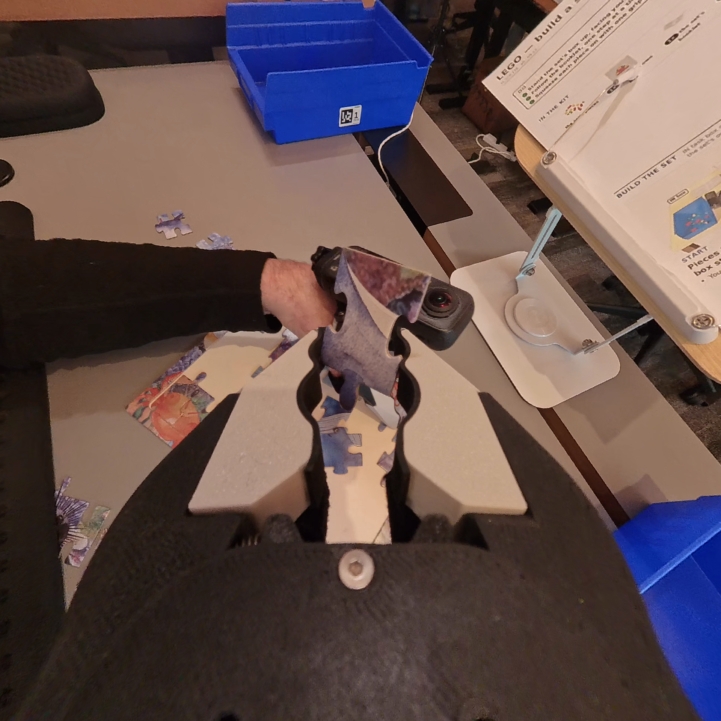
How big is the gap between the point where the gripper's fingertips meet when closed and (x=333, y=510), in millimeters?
224

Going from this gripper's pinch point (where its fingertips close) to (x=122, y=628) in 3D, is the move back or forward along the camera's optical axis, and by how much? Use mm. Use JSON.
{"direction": "back", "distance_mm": 108}

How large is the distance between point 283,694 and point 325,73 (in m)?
0.623

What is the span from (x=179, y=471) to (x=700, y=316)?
338 millimetres

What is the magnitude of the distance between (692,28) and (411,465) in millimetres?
434

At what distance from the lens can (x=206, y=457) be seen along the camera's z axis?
2.84 inches

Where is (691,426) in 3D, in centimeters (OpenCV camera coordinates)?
(137.5, 27.4, 125.7)

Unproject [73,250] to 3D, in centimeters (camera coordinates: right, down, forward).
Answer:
(-26.1, -10.0, 27.5)

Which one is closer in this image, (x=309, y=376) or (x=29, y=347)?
(x=309, y=376)

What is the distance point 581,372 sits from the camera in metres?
0.399

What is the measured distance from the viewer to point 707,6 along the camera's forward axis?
244mm

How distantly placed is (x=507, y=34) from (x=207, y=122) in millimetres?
2336

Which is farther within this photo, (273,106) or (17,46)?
(17,46)

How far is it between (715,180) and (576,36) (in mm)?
197

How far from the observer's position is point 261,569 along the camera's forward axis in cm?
4.9

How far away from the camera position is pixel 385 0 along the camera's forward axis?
7.993 ft

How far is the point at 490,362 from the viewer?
0.394 metres

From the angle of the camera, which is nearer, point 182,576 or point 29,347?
point 182,576

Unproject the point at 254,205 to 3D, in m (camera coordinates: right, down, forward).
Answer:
(-0.161, -0.234, 0.458)

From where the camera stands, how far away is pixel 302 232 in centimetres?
44.8

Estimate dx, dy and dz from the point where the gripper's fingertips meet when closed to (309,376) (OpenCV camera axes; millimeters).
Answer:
(-17, 20, -52)

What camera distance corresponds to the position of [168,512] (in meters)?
0.061

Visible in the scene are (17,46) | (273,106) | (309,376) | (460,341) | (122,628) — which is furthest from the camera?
(17,46)

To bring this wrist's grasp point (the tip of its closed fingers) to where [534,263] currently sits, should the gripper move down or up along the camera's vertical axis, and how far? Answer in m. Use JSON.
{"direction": "up", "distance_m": 0.123}

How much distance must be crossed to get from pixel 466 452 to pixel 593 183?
1.101ft

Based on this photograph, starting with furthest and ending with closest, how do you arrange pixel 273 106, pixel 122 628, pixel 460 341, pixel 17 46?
1. pixel 17 46
2. pixel 273 106
3. pixel 460 341
4. pixel 122 628

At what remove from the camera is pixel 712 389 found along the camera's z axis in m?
1.249
